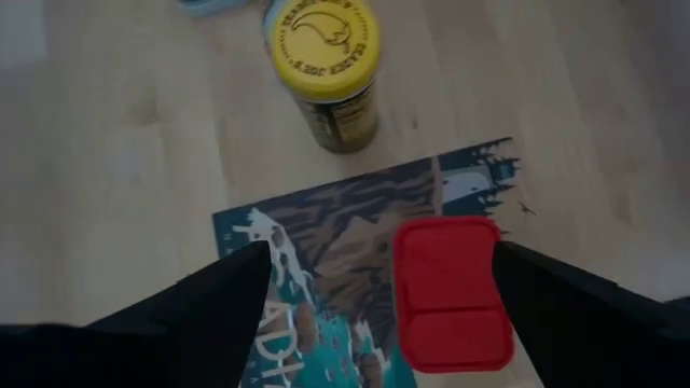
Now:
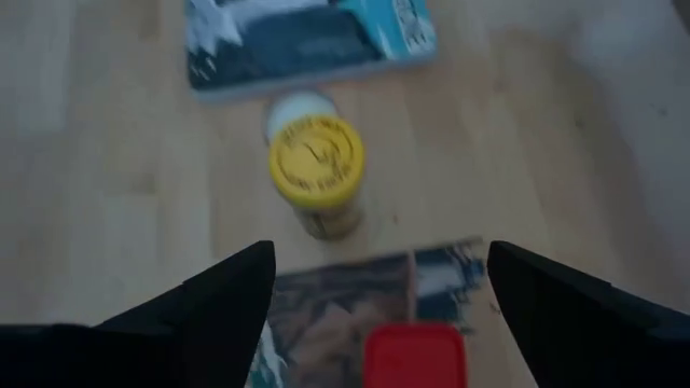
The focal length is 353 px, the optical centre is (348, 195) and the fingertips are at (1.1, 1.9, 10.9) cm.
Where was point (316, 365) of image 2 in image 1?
[343, 276]
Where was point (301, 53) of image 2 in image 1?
out of view
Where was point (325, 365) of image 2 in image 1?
[352, 276]
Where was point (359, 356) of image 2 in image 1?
[387, 264]
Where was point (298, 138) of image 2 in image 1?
[300, 17]
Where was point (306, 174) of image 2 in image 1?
[313, 57]
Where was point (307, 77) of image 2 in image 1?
out of view
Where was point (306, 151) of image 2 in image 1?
[311, 31]
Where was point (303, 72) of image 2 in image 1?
out of view
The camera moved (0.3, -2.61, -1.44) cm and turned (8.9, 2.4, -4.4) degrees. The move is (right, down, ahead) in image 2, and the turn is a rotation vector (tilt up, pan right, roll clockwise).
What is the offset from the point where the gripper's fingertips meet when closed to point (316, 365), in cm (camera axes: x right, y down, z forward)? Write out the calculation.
In image 1: (343, 276)
Lens distortion: small
Without the rotation = (343, 276) rotated by (-8.9, -2.4, 4.4) degrees = (319, 335)
Parallax in y = 335 − 365 = -30 px
Pixels from centre = 335 − 195 = 140 px
Depth = (focal length × move down − pixels from centre × move ahead) ÷ parallax = (353 × (-2.61) − 140 × (-1.44)) ÷ (-30) = (-921.33 − (-201.6)) ÷ (-30) = -719.73 ÷ (-30) = 24.0 cm
Right of the camera = (x − centre x) × depth ÷ focal length = (316 − 348) × 24.0 ÷ 353 = -2.2 cm
Down from the camera = (y − centre y) × depth ÷ focal length = (365 − 195) × 24.0 ÷ 353 = 11.6 cm
Offset = (right, down, depth) − fingertips = (-2.2, 11.6, 24.0) − (1.1, 1.9, 10.9) = (-3.3, 9.7, 13.1) cm
Would the fingertips close on that exact spot? no
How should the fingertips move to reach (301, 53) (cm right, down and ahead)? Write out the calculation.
In image 1: out of view, so can't triangulate
Estimated depth ≈ 30.9 cm
Right of the camera ≈ -4.1 cm
Down from the camera ≈ -12.6 cm
Offset = (right, down, depth) − fingertips = (-4.1, -12.6, 30.9) − (1.1, 1.9, 10.9) = (-5.2, -14.5, 20.0) cm
Would the fingertips close on that exact spot? no
